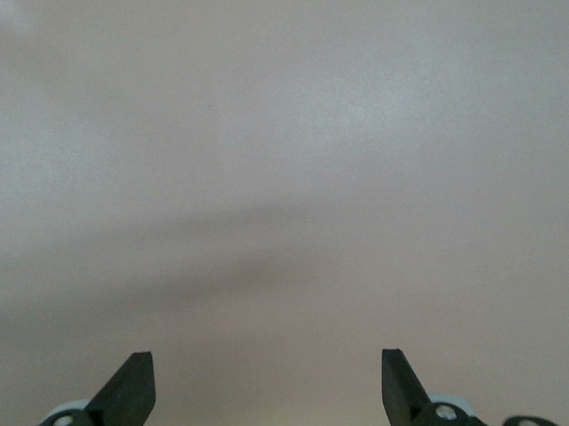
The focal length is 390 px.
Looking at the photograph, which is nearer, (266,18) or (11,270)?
(266,18)

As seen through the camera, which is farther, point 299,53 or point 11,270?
point 11,270

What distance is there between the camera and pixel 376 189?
625 mm

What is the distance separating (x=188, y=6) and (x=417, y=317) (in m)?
0.626

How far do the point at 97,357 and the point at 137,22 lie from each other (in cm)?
57.2

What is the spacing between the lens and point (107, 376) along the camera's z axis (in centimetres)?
69.7

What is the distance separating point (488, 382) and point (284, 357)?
1.183 ft

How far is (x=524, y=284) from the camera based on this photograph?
63.3 centimetres

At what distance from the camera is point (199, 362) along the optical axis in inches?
27.02

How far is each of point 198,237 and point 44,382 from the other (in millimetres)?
397

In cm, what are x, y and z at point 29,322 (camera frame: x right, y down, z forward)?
(-45.0, 19.4, 68.9)

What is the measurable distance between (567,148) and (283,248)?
1.580 ft

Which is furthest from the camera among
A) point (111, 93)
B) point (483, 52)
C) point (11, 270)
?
point (11, 270)

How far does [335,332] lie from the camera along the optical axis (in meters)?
0.664

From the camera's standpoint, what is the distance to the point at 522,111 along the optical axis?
592 mm

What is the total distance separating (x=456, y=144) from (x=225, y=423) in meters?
0.630

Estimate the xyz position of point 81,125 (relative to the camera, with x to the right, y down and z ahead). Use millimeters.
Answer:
(-330, -142, 636)

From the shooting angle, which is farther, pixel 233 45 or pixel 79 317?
pixel 79 317

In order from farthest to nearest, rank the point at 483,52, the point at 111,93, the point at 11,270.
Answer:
the point at 11,270 → the point at 111,93 → the point at 483,52

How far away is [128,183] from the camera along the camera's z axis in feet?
2.120

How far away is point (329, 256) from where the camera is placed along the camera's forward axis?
0.645m

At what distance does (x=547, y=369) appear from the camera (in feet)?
2.138

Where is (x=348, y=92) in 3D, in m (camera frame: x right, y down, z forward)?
(0.101, -0.189, 0.605)
